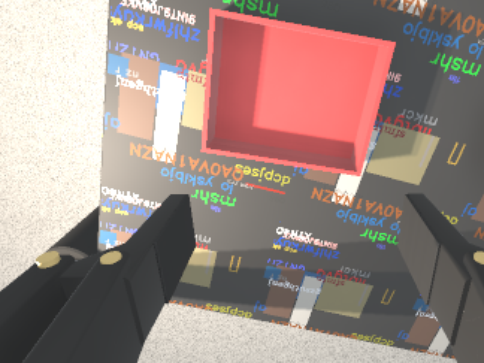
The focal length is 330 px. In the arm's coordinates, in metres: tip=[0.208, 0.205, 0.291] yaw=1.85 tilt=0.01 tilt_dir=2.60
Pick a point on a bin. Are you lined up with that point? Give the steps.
Bin: at (292, 93)
Going straight down, the gripper lands at: (293, 90)
Error right in the image: about -0.002 m
Error up in the image: about -0.003 m
Image right, in the arm's axes = (cos(yaw), sin(yaw)) = (cos(1.85), sin(1.85)) = (-0.276, 0.961)
Image up, in the arm's axes = (-sin(yaw), cos(yaw)) = (-0.961, -0.276)
Move = error right * image right + error up * image up = -0.002 * (-0.276, 0.961) + (-0.003) * (-0.961, -0.276) = (0.003, -0.001) m
New position = tip + move = (0.208, 0.205) + (0.003, -0.001) = (0.211, 0.204) m
Length of the move = sqrt(0.003^2 + (-0.001)^2) = 0.003 m
Lined up (within 0.02 m)? 0.003 < 0.02, so yes
